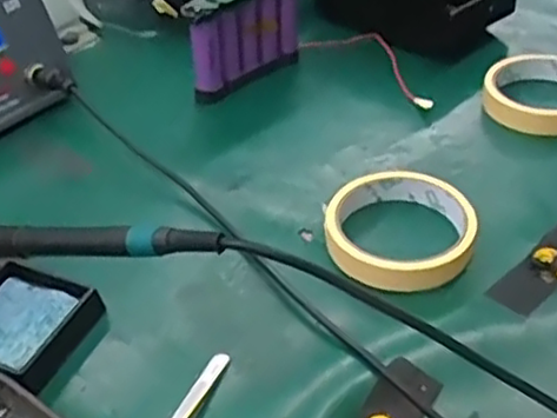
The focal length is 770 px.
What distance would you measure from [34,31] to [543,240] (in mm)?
401

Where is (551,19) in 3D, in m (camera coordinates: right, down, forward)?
(0.253, -0.175, 0.713)

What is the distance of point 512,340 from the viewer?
16.15 inches

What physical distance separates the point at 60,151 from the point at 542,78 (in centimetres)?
38.5

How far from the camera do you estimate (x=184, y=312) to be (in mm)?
456

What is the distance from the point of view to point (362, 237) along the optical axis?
0.49m

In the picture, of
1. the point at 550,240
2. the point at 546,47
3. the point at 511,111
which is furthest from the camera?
the point at 546,47

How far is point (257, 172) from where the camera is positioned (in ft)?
1.77

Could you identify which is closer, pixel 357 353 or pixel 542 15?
pixel 357 353

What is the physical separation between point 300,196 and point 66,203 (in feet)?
0.56

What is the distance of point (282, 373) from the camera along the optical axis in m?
0.41

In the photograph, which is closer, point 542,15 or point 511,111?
point 511,111

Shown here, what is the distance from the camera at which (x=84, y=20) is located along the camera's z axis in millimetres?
717

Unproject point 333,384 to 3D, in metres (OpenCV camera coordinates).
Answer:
(0.028, 0.090, 0.396)

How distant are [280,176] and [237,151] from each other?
55mm

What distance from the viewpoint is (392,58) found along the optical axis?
657mm

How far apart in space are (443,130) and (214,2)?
0.20m

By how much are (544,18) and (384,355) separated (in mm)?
438

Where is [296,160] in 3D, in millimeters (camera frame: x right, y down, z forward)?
(13, -34, 549)

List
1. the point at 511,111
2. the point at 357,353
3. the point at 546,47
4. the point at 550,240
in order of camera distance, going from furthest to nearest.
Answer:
the point at 546,47 > the point at 511,111 > the point at 550,240 > the point at 357,353

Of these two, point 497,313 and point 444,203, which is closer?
point 497,313

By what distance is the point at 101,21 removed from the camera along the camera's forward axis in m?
0.73

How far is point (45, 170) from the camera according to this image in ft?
1.91
